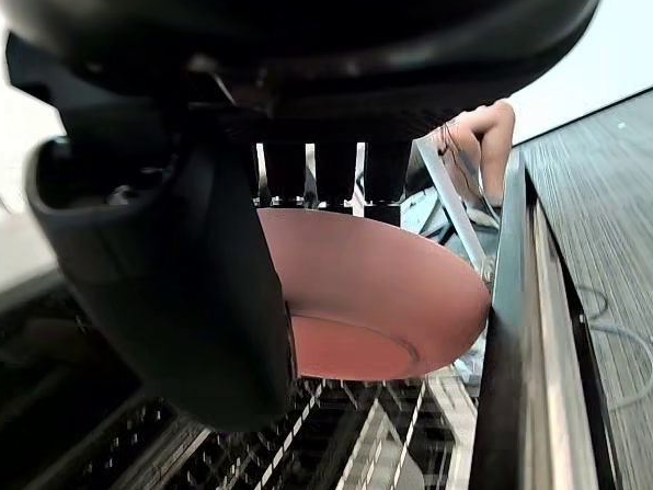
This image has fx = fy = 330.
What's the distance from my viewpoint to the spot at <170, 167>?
approximately 4.7 centimeters
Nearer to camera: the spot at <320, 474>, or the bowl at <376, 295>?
the bowl at <376, 295>
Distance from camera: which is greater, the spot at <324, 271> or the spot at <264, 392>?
the spot at <324, 271>
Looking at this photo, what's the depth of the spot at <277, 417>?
approximately 8.2 centimeters
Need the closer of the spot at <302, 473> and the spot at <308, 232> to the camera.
the spot at <308, 232>
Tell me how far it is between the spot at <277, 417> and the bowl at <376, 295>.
approximately 4.7 centimeters
